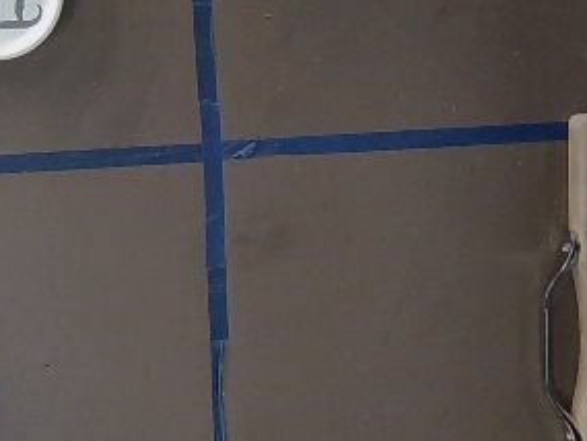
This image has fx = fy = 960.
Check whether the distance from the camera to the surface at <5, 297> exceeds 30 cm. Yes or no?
yes

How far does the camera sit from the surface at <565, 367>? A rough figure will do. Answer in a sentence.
The surface at <565, 367> has a depth from the camera of 54 cm.

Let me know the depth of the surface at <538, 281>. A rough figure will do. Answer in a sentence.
The camera's distance to the surface at <538, 281> comes out to 53 cm.

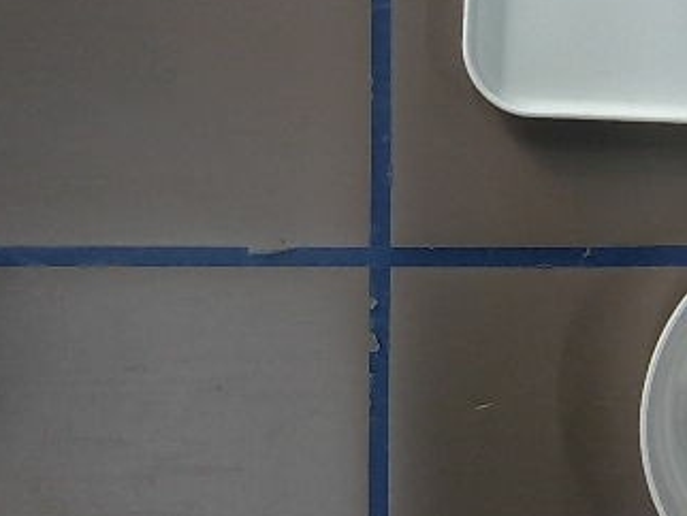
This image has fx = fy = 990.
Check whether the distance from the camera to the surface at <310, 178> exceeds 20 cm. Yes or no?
yes

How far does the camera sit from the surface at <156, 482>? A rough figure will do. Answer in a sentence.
The surface at <156, 482> has a depth from the camera of 49 cm.

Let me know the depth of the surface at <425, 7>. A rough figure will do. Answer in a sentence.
The camera's distance to the surface at <425, 7> comes out to 47 cm.

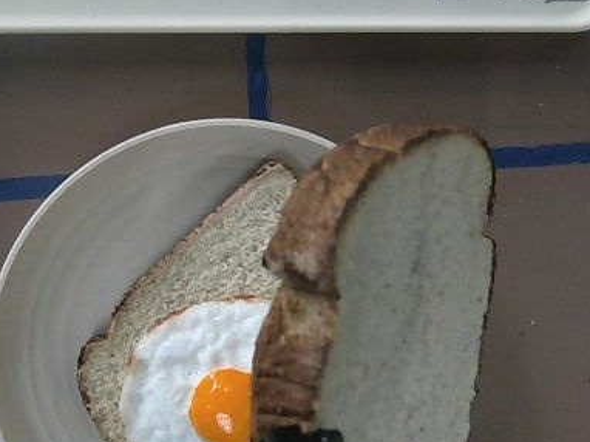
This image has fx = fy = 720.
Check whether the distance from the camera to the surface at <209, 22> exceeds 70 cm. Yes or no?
no

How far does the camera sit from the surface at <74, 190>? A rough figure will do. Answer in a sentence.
The surface at <74, 190> has a depth from the camera of 28 cm.

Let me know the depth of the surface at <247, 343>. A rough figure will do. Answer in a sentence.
The camera's distance to the surface at <247, 343> comes out to 29 cm.

